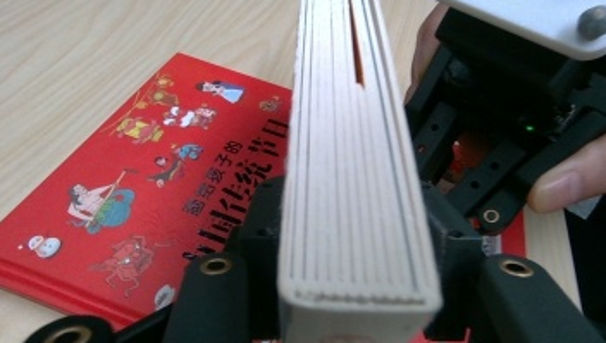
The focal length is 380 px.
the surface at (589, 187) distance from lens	129 mm
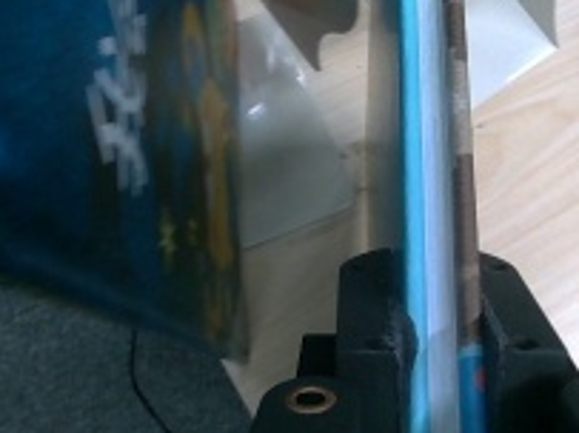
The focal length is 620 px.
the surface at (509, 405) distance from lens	74 mm
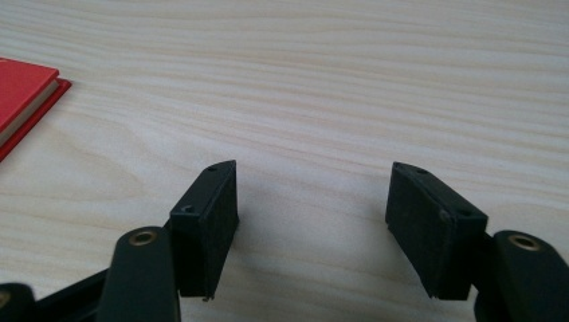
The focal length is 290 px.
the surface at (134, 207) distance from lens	110 mm
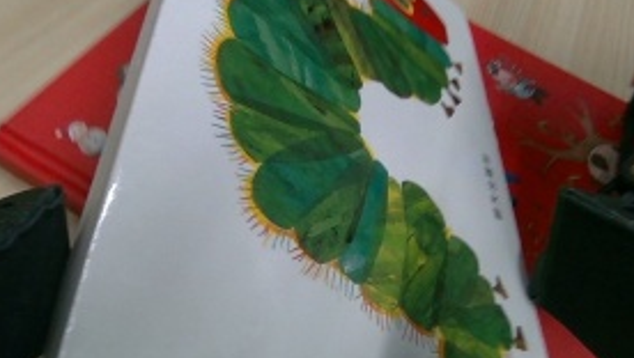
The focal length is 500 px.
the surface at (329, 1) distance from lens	161 mm
